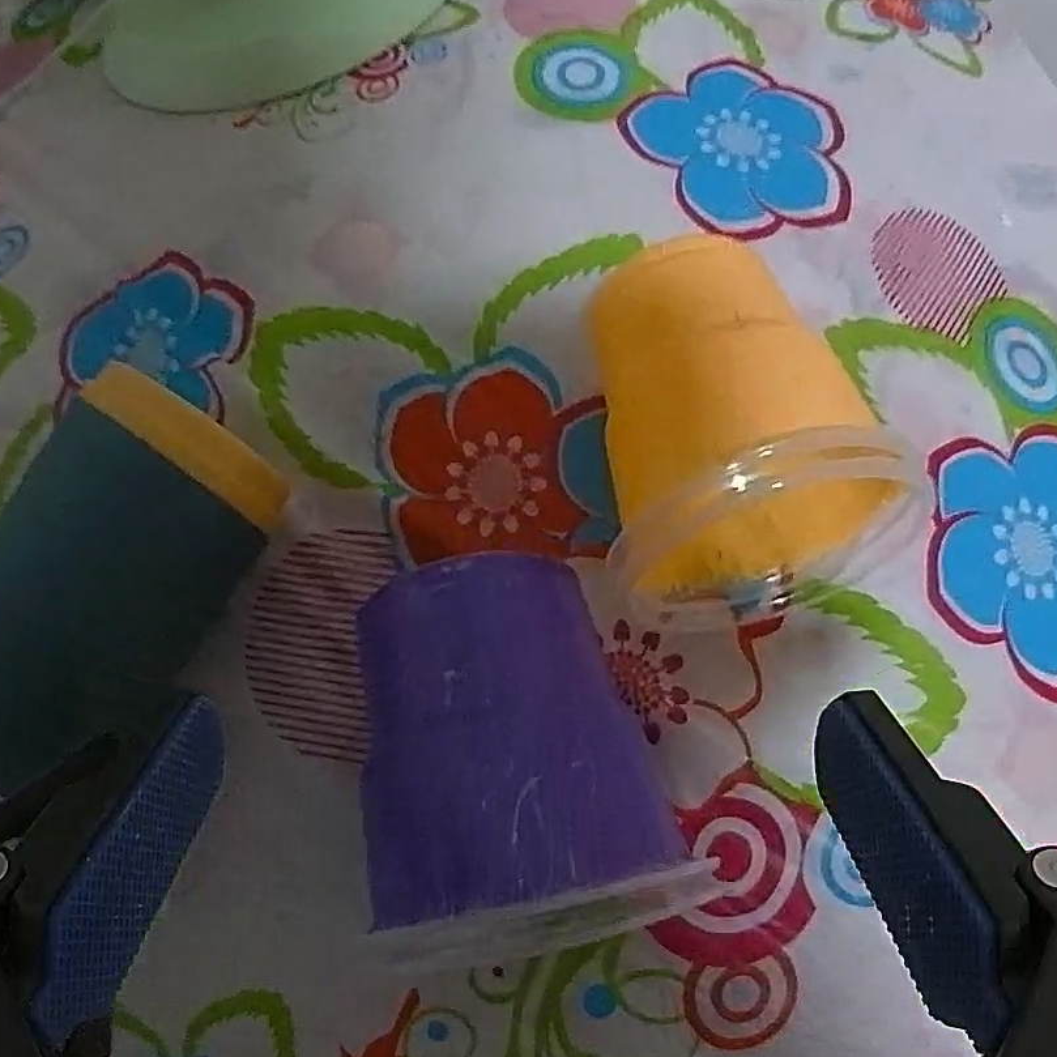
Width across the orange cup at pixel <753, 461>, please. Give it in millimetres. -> 58
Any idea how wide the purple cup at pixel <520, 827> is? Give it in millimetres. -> 56
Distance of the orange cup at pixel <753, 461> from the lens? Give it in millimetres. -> 149
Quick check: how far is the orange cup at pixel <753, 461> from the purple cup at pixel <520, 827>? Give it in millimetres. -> 79
